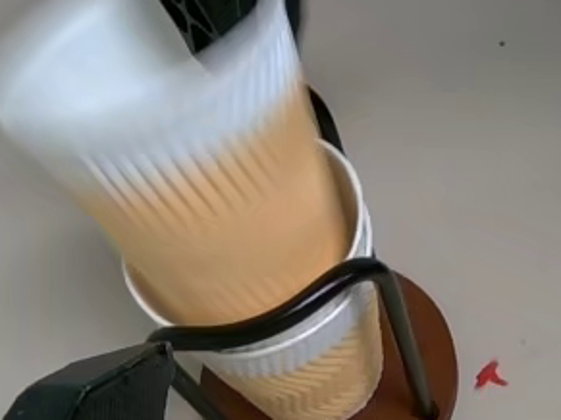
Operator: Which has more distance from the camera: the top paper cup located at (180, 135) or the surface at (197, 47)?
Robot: The surface at (197, 47)
